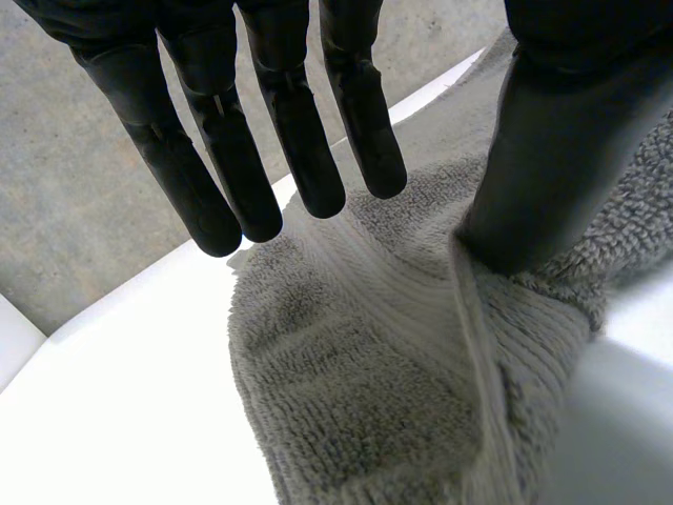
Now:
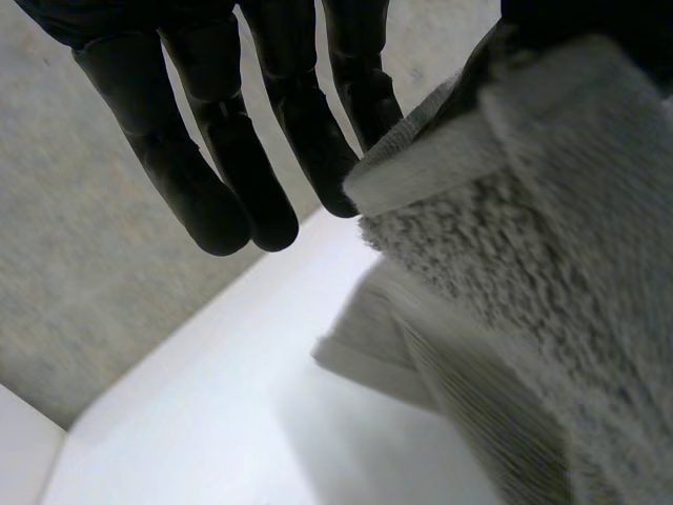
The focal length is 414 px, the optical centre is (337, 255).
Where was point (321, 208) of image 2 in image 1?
hidden
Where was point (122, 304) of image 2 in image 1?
[109, 226]
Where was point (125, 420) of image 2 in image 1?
[89, 328]
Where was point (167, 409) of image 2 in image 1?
[120, 320]
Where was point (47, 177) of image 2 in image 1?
[45, 91]
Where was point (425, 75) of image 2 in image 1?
[442, 29]
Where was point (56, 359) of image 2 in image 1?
[43, 269]
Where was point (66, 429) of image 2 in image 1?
[48, 336]
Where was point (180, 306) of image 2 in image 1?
[164, 236]
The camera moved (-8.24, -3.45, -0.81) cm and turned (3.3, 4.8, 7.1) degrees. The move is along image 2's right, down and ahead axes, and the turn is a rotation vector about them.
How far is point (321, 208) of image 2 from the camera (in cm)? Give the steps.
Match in image 1: hidden, so can't triangulate
Estimated depth ≈ 68.0 cm
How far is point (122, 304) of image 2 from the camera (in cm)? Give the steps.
Match in image 1: (109, 226)
Lens distortion: small
Without the rotation = (109, 226) rotated by (-3.3, -4.8, -7.1) degrees = (61, 281)
Parallax in x = 61 - 122 = -61 px
Pixels from centre = 61 - 337 = -276 px
Depth = (focal length * move right - pixels from centre * move ahead) / parallax = (414 * (-8.24) - (-276) * (-0.81)) / (-61) = (-3411.36 - 223.56) / (-61) = -3634.92 / (-61) = 59.6 cm
